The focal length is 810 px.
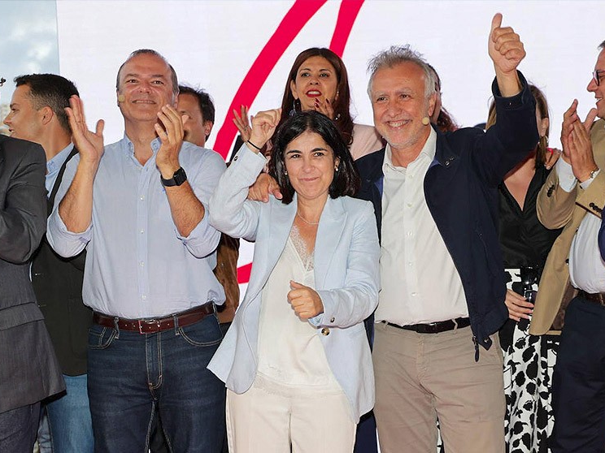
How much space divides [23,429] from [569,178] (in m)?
2.37

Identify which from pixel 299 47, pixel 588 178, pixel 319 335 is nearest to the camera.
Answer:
pixel 319 335

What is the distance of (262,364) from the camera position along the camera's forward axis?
275 cm

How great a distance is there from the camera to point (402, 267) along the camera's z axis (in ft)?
9.82

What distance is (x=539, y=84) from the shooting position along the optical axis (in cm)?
482

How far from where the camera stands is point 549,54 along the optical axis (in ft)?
15.7

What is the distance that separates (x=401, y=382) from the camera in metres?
3.02

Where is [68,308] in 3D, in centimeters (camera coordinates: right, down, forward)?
(-96, 34, 330)

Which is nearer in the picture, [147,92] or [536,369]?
[147,92]

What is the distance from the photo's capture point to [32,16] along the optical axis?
204 inches

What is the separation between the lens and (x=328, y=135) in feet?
9.51

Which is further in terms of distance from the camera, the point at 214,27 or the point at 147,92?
the point at 214,27

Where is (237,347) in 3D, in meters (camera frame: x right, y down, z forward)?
(-0.23, 0.42, 2.79)

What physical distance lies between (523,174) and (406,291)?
116 centimetres

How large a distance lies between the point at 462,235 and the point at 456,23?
7.64ft

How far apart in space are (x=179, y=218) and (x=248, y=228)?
0.25 metres

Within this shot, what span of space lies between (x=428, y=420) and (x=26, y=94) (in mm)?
2327

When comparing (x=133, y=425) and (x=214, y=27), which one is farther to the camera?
(x=214, y=27)

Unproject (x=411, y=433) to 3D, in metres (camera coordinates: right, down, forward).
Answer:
(0.41, 0.78, 3.03)

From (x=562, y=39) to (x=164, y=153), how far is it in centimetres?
294

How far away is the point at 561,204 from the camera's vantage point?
11.3ft

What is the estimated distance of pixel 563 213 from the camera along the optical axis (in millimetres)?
3492

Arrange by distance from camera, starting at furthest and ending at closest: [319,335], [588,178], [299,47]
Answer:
[299,47]
[588,178]
[319,335]
